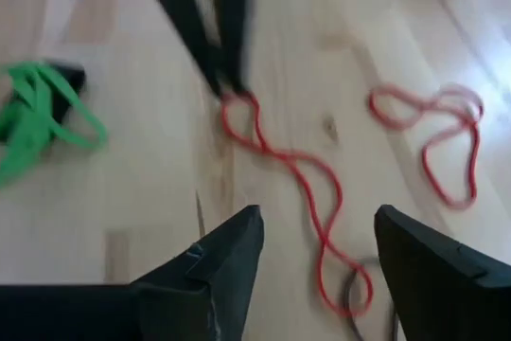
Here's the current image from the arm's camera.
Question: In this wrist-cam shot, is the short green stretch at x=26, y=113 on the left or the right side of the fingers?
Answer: From what I can see, left.

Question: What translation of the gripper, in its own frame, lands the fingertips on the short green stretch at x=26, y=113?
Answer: Go 13.8 centimeters left, 2.9 centimeters up and 4.8 centimeters forward.

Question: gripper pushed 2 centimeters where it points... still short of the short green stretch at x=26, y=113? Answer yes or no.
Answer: yes

